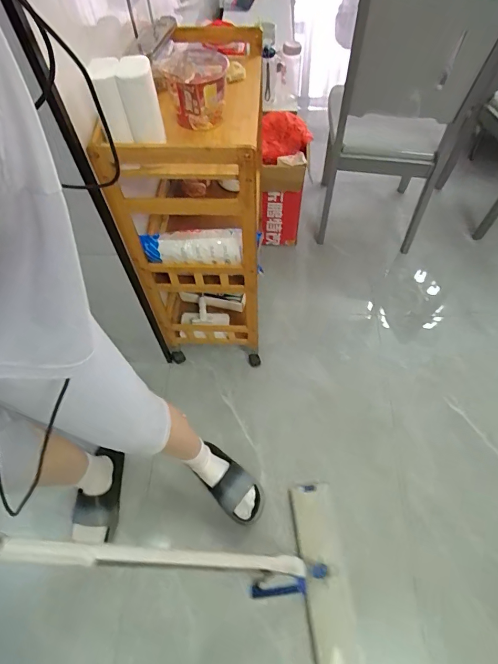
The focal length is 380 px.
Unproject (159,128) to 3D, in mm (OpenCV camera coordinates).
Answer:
(-158, -362, 670)

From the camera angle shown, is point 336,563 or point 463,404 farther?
point 463,404

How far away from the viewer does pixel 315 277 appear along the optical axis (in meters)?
1.763

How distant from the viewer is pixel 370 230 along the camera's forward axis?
5.885 ft

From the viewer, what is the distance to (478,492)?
46.66 inches

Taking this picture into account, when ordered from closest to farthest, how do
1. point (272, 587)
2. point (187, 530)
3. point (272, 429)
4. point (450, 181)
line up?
point (272, 587) < point (187, 530) < point (272, 429) < point (450, 181)

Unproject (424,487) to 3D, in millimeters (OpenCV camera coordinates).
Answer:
(509, 448, 1089)

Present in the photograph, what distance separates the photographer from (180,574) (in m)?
1.000

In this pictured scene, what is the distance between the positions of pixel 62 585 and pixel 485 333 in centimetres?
158.5

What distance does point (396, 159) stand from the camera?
130.3 centimetres

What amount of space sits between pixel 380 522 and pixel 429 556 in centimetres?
17.8

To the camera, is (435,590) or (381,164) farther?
(381,164)

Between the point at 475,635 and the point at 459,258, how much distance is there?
1.336 metres

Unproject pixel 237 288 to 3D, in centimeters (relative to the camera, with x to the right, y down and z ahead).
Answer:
(-3.1, -11.7, 100.2)

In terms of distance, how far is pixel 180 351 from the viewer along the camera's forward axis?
1327 mm

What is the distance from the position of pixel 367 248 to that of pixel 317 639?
1.523 metres

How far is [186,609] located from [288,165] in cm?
135.2

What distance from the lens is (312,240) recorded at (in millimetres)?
1694

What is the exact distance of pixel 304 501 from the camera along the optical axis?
1.086m

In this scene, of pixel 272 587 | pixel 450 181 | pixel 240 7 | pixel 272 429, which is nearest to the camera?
pixel 272 587

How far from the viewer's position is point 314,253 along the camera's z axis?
1725 mm

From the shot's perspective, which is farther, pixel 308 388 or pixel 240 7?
pixel 240 7

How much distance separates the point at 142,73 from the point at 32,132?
0.517 meters
